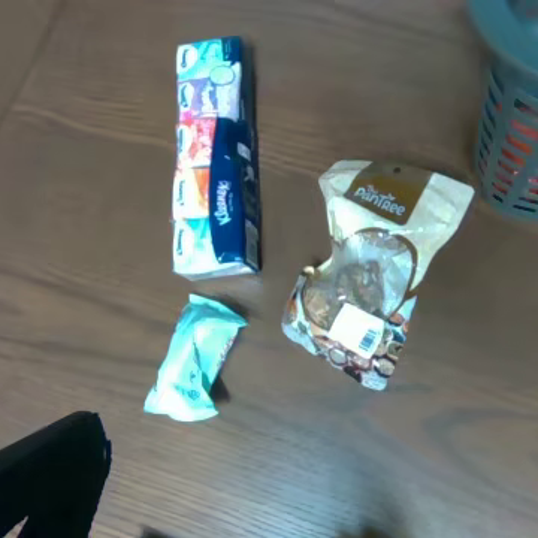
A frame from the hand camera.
**Question:** Suppose the gripper picks items starting from the bottom of the frame and working up. Which of the snack pouch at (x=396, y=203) or the teal packet at (x=209, y=323) does it pick first?
**Answer:** the teal packet

**Question:** If a tape measure were stretched from the snack pouch to the teal packet at (x=209, y=323), which way would it unroll in the image, right or left?
**Answer:** left

**Question:** If the teal packet at (x=209, y=323) is to end up where the snack pouch is now, must it go right or left in the camera view?
**Answer:** right

